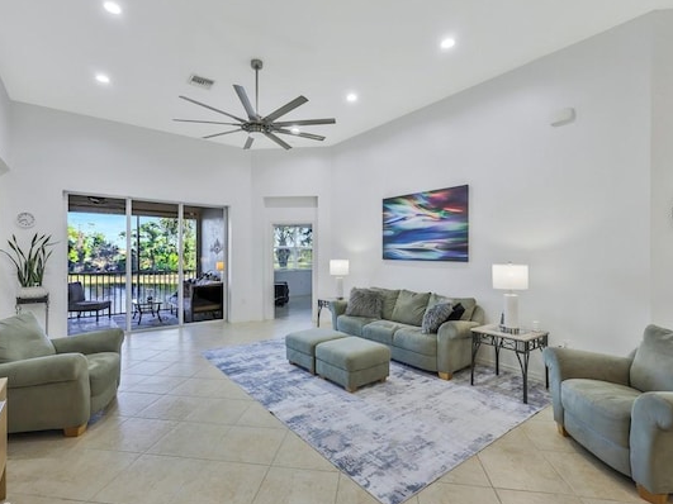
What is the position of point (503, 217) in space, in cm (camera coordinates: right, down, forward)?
(206, -43, 433)

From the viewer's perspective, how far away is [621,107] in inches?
134

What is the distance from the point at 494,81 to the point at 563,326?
3.02m

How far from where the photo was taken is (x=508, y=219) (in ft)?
14.0

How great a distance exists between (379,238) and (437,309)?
2.15 m

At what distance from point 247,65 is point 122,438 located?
153 inches

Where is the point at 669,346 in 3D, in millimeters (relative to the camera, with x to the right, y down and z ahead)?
(2344, 666, 2484)

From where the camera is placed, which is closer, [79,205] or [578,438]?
[578,438]

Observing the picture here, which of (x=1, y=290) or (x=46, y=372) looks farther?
(x=1, y=290)

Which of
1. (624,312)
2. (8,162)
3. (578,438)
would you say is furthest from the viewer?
(8,162)

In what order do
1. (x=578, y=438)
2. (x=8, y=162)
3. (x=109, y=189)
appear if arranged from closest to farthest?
(x=578, y=438) → (x=8, y=162) → (x=109, y=189)

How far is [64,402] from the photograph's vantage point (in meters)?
2.52

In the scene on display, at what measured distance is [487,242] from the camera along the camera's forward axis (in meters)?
4.50

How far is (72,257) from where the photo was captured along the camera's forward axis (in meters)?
5.56

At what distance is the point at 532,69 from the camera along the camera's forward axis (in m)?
4.04

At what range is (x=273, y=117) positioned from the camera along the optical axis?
3.53 m

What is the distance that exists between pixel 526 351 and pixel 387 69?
345 centimetres

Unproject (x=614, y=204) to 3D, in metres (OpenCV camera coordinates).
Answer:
(2.69, -0.46, 3.43)

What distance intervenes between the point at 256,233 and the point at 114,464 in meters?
5.22

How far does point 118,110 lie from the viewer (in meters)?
5.35

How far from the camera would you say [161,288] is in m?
6.49

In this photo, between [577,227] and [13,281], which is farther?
[13,281]

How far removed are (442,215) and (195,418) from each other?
392 cm
